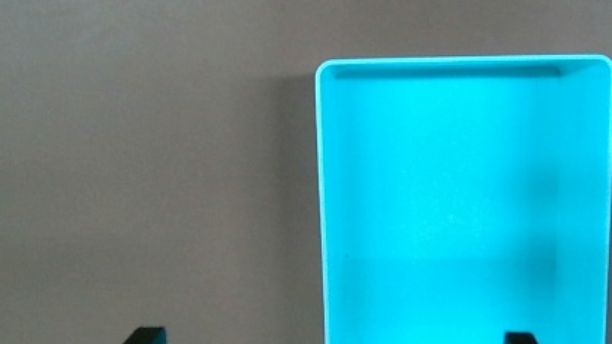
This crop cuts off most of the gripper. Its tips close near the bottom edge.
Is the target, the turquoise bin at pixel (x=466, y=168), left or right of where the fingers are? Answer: right
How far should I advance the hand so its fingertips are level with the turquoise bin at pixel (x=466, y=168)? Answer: 0.394 meters
